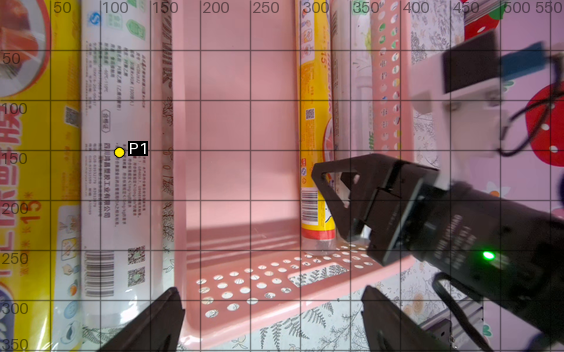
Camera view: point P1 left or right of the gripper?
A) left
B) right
A)

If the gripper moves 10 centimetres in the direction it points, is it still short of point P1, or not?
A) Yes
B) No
B)

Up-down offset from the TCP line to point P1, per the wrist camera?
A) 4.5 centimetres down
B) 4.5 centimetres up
B)

